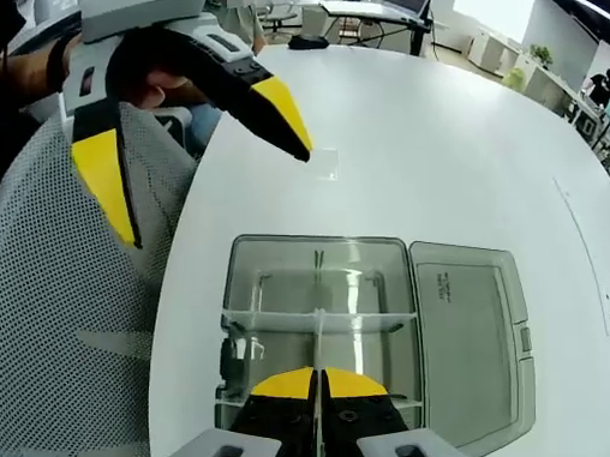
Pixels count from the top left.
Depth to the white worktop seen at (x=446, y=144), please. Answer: 12 inches
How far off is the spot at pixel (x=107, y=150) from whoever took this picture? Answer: 3 inches
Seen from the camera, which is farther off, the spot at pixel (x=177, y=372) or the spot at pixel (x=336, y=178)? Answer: the spot at pixel (x=336, y=178)
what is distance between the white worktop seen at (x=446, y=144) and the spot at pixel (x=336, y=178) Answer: 7 inches
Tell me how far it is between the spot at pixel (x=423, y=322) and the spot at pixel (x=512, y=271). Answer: 4 inches
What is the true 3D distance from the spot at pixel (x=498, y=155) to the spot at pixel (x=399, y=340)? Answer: 14 inches
